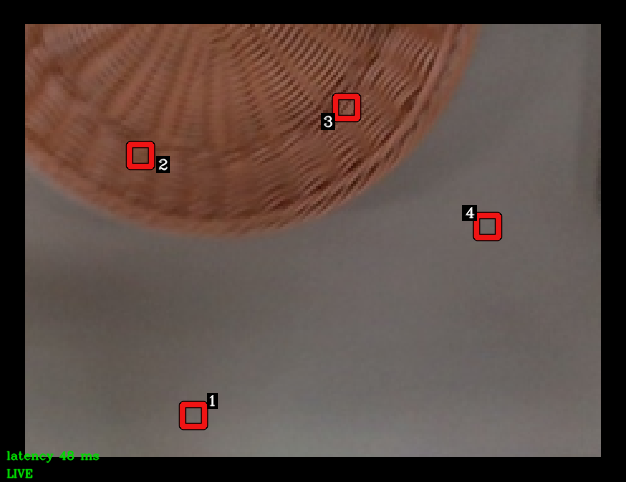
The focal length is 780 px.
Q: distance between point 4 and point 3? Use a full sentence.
The direct distance between point 4 and point 3 works out to 13.1 centimetres.
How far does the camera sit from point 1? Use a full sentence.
From the look of it, point 1 is 60.6 centimetres from the camera.
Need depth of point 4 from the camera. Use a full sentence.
Measured from the camera, point 4 is 53.1 centimetres away.
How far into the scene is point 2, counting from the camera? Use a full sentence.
Point 2 sits 48.2 centimetres from the camera.
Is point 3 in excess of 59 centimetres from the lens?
No
